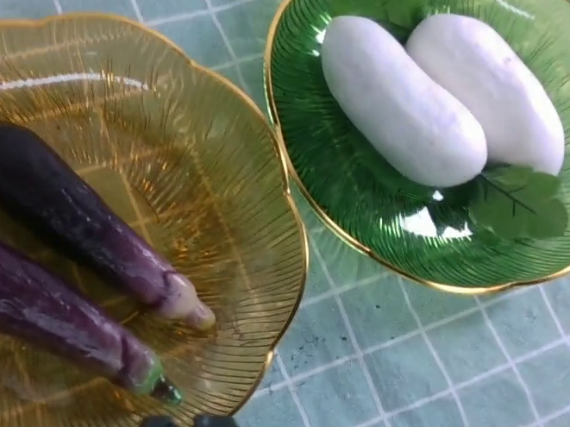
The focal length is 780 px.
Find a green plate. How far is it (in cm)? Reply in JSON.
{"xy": [402, 220], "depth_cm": 49.3}
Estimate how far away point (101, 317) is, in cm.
40.6
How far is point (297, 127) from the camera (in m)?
0.469
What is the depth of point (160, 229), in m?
0.460
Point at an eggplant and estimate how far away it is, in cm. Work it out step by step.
Position in the image: (22, 174)
Edges: (67, 255), (111, 210)
Span in the image = sqrt((111 - 67)^2 + (255 - 210)^2) = 63 px
Real span: about 3.3 cm
Depth = focal length * real span / span in the image = 780 * 3.3 / 63 = 40.9 cm
